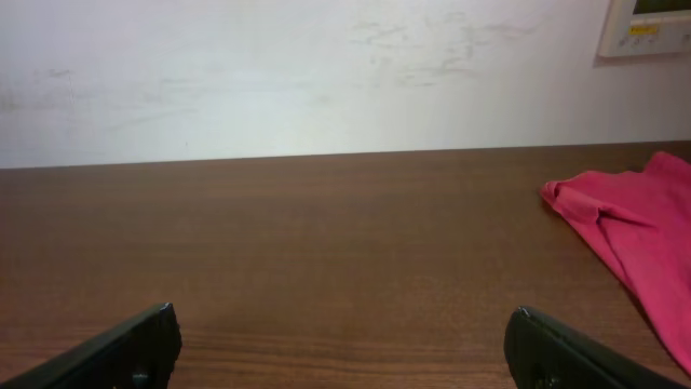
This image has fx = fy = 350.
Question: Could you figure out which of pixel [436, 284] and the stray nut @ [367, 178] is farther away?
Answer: Can't see any stray nut.

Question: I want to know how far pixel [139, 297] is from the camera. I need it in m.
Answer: 0.355

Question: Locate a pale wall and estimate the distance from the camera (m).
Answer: [302, 75], 0.576 metres

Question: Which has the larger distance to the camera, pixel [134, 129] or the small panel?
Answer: pixel [134, 129]

